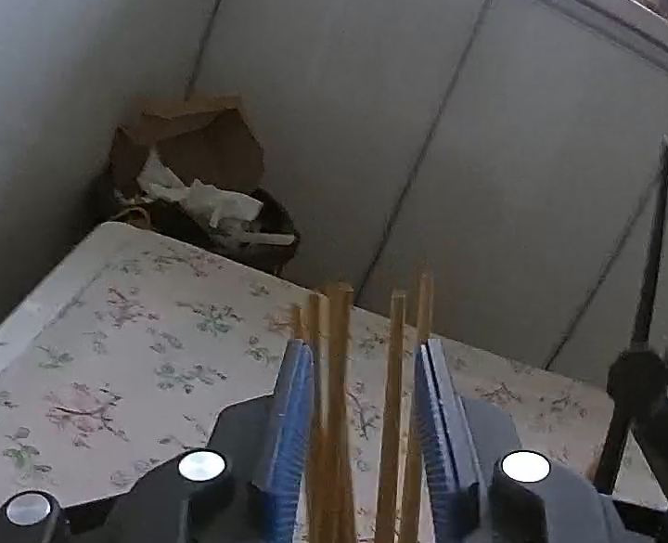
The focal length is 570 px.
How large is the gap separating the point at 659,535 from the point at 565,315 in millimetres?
1038

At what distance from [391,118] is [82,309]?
24.71 inches

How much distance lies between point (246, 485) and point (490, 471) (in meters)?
0.037

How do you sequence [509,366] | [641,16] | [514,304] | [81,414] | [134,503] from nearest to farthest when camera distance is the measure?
[134,503] < [81,414] < [509,366] < [641,16] < [514,304]

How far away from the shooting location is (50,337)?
382mm

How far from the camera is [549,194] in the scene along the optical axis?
930 mm

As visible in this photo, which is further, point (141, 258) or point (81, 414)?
point (141, 258)

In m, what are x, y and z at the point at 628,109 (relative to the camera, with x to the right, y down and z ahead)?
(0.496, -0.266, 0.850)

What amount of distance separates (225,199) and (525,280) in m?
0.594

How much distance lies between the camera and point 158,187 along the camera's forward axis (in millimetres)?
695

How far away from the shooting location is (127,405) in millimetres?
366

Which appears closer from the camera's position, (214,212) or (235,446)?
(235,446)

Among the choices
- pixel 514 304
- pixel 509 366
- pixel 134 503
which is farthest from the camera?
pixel 514 304

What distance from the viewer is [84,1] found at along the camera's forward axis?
477 millimetres

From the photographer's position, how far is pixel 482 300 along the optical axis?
1.032 meters

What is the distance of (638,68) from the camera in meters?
0.817

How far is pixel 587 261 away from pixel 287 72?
0.626m

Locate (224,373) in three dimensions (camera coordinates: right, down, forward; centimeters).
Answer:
(-8.5, 8.0, 43.6)

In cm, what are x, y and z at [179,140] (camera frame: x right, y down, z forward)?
(-21.5, -17.7, 76.0)

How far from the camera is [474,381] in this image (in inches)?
21.42

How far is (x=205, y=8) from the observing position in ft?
2.650

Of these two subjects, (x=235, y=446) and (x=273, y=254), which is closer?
(x=235, y=446)

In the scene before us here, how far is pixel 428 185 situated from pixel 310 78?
0.264 metres
